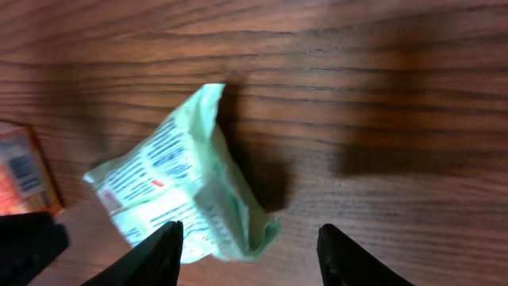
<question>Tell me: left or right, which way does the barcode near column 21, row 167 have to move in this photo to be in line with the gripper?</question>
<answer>Right</answer>
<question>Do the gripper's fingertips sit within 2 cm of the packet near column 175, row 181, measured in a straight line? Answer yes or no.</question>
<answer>No</answer>
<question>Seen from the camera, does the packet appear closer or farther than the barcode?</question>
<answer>Closer</answer>
